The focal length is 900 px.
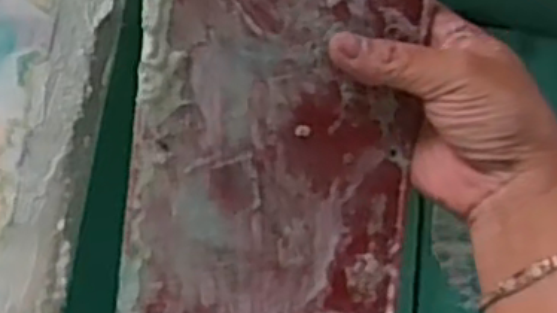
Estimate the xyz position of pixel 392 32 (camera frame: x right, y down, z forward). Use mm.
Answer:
(54, -59, 425)

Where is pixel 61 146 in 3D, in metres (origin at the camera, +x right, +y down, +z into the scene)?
(-0.093, -0.004, 0.385)

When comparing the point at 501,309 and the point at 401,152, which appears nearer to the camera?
the point at 501,309

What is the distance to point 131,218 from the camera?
372mm

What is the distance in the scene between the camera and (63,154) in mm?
385

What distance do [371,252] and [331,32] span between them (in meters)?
0.11

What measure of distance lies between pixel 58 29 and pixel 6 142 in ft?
0.19

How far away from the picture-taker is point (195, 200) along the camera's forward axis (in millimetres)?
385

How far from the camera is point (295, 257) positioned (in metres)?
0.41

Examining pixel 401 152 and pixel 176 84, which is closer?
pixel 176 84

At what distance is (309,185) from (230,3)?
0.09m

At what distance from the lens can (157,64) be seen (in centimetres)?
36.5

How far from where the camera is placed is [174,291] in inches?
15.13

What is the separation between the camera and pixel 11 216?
0.37 m

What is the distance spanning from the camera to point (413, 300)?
2.274 feet

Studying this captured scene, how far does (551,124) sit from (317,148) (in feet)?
0.34

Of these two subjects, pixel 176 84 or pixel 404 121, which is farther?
pixel 404 121

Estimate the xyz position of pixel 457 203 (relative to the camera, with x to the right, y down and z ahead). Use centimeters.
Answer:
(8.2, 2.1, 41.4)

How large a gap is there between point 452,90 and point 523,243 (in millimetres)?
73

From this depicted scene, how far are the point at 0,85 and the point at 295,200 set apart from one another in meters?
0.14

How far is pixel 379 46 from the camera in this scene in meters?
0.41
